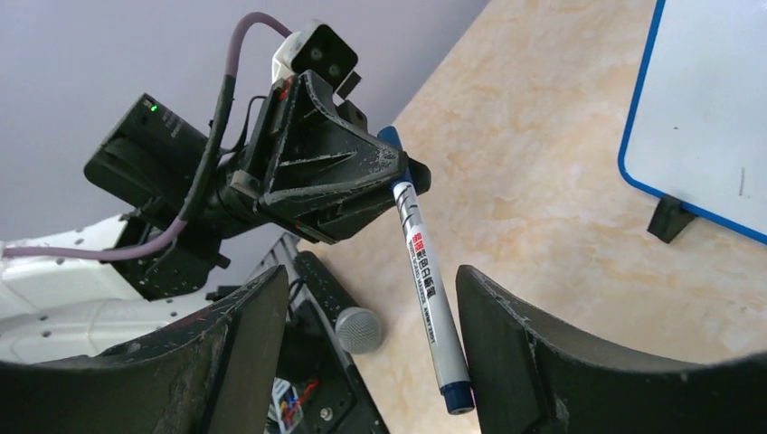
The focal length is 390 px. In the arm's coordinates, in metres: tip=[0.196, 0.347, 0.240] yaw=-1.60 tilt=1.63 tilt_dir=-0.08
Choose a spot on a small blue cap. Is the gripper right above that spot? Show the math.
Small blue cap: at (456, 391)
Spot straight below the gripper: (587, 420)
Offset right in the picture ≈ 0.020 m (measured in the arm's xy plane; from this camera angle, the point appears left of the landing spot)
Offset up in the picture ≈ -0.044 m (measured in the arm's xy plane; from this camera angle, the point appears above the landing spot)
Picture right, in the arm's axes = (cos(yaw), sin(yaw)) = (cos(-1.60), sin(-1.60)) = (-0.029, -1.000)
Picture up, in the arm's axes = (-sin(yaw), cos(yaw)) = (1.000, -0.029)
Move = offset right * picture right + offset up * picture up = 0.020 * (-0.029, -1.000) + (-0.044) * (1.000, -0.029) = (-0.045, -0.019) m
Target = tip + move = (0.196, 0.347) + (-0.045, -0.019) = (0.151, 0.328) m
Distance to move = sqrt((-0.045)^2 + (-0.019)^2) = 0.049 m
Lined up (within 0.02 m)? 0.049 >= 0.02, so no
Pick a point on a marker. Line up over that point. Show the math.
Marker: at (449, 359)
Spot straight below the gripper: (587, 420)
Offset right in the picture ≈ 0.020 m (measured in the arm's xy plane; from this camera angle, the point appears left of the landing spot)
Offset up in the picture ≈ -0.034 m (measured in the arm's xy plane; from this camera angle, the point appears above the landing spot)
Picture right, in the arm's axes = (cos(yaw), sin(yaw)) = (cos(-1.60), sin(-1.60)) = (-0.029, -1.000)
Picture up, in the arm's axes = (-sin(yaw), cos(yaw)) = (1.000, -0.029)
Move = offset right * picture right + offset up * picture up = 0.020 * (-0.029, -1.000) + (-0.034) * (1.000, -0.029) = (-0.035, -0.019) m
Target = tip + move = (0.196, 0.347) + (-0.035, -0.019) = (0.161, 0.328) m
Distance to move = sqrt((-0.035)^2 + (-0.019)^2) = 0.040 m
Lined up before moving (within 0.02 m)? 0.040 >= 0.02, so no
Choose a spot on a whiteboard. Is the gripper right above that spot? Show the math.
Whiteboard: at (694, 146)
Spot straight below the gripper: (587, 420)
Offset right in the picture ≈ 0.144 m
Offset up in the picture ≈ 0.129 m
Picture right, in the arm's axes = (cos(yaw), sin(yaw)) = (cos(-1.60), sin(-1.60)) = (-0.029, -1.000)
Picture up, in the arm's axes = (-sin(yaw), cos(yaw)) = (1.000, -0.029)
Move = offset right * picture right + offset up * picture up = 0.144 * (-0.029, -1.000) + 0.129 * (1.000, -0.029) = (0.125, -0.148) m
Target = tip + move = (0.196, 0.347) + (0.125, -0.148) = (0.321, 0.199) m
Distance to move = sqrt(0.125^2 + (-0.148)^2) = 0.194 m
Lined up (within 0.02 m)? 0.194 >= 0.02, so no
